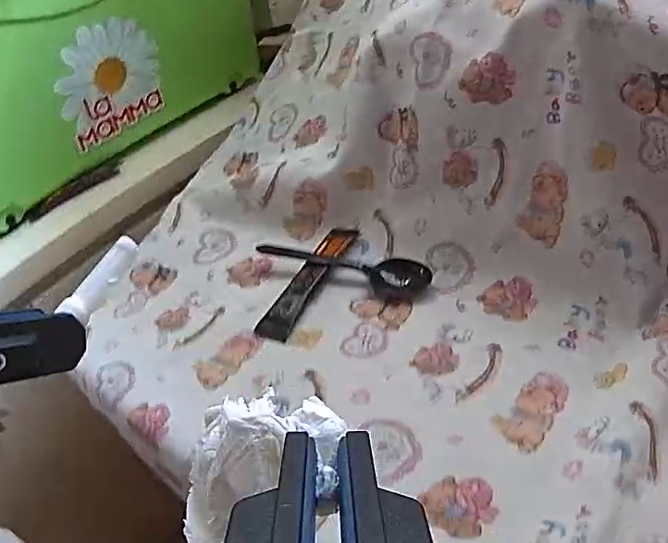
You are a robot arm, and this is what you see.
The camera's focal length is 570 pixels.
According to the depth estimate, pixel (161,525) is 25.5 inches from the camera.
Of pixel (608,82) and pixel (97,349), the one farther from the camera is pixel (97,349).
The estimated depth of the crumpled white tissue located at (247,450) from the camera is 5.6 inches.
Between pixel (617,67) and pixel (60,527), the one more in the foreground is pixel (617,67).
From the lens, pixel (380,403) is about 10.8 inches away.
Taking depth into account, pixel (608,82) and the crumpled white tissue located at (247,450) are 9.7 inches apart.
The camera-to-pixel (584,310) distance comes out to 11.6 inches.
